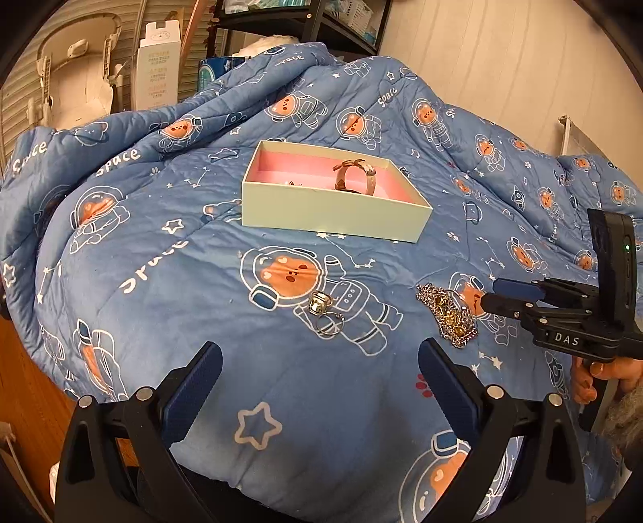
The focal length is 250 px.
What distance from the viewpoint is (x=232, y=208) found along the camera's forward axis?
0.25 metres

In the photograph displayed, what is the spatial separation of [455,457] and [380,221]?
225mm

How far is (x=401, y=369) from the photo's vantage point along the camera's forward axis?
0.499 ft

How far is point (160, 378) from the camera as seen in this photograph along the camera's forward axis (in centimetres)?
11.3

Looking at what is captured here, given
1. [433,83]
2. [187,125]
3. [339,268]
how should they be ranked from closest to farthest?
1. [339,268]
2. [187,125]
3. [433,83]

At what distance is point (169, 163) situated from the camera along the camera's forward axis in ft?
0.99

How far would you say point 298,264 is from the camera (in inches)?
8.21

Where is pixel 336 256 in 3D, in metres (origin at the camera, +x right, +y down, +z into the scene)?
(0.014, -0.013, 0.227)

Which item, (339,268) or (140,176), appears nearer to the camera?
(339,268)

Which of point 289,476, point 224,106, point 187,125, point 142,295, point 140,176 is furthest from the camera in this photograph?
point 224,106

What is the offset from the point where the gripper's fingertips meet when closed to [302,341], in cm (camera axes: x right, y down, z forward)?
(-1.2, 1.1, 2.5)

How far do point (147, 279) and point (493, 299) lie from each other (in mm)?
287

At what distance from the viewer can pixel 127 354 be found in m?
0.12

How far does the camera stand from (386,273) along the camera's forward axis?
0.739ft

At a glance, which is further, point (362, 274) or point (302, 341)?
point (362, 274)

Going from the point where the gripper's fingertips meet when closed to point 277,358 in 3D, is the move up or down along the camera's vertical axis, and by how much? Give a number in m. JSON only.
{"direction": "down", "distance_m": 0.019}

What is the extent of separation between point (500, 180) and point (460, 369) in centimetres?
63.1

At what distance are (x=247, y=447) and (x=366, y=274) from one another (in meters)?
0.17

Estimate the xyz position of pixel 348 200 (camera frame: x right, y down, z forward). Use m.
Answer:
(0.026, -0.068, 0.229)

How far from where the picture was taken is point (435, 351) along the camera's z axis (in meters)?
0.10

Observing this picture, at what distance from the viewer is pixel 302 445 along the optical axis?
10.7 centimetres

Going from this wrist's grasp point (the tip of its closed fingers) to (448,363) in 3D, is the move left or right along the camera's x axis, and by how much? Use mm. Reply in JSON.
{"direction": "right", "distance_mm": 52}

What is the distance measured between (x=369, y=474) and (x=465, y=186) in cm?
60.7

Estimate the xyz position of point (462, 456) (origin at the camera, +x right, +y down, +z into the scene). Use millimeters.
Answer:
(93, 122, 106)

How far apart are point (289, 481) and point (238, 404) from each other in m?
0.05

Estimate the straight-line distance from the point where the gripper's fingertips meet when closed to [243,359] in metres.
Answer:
0.05

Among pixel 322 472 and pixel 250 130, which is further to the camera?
pixel 250 130
